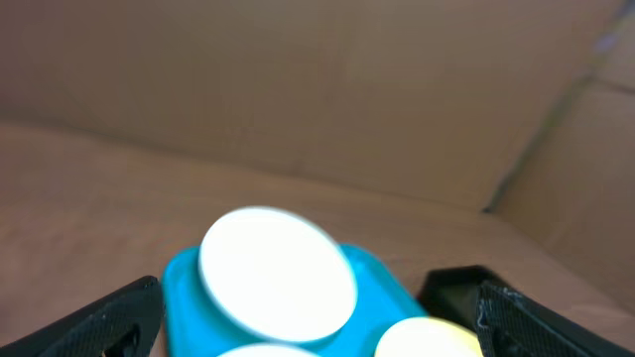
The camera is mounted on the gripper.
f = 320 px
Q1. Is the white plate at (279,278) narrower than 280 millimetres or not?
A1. Yes

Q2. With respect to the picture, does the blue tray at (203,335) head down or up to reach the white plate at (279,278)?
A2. up

